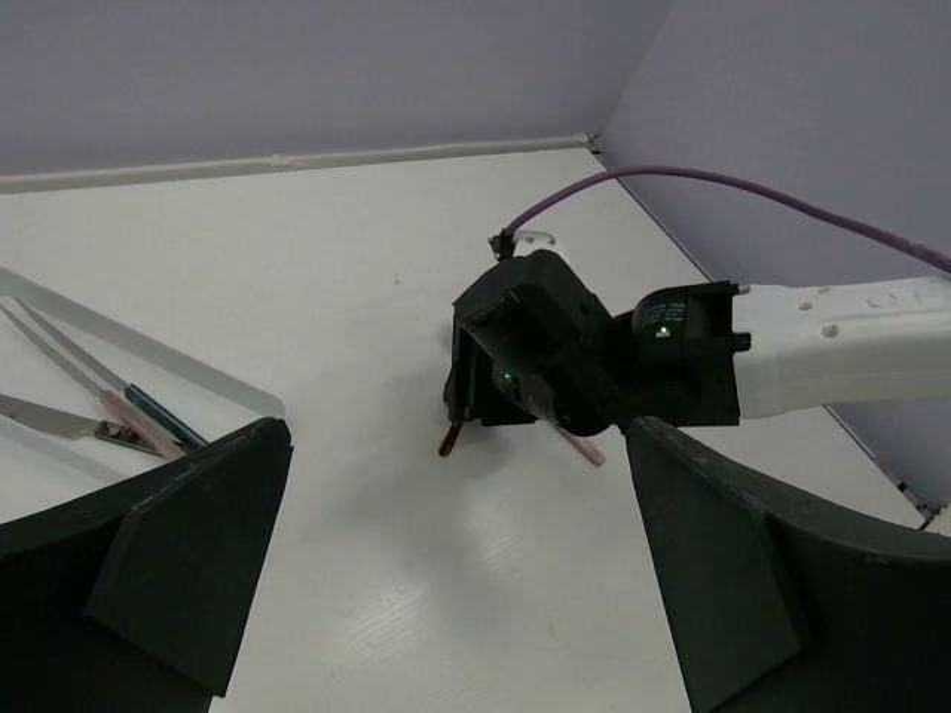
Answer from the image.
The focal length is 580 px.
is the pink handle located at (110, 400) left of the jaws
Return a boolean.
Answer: True
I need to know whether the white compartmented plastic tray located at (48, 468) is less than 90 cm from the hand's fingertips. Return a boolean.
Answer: True
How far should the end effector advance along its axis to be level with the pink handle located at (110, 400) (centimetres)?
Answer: 17.0
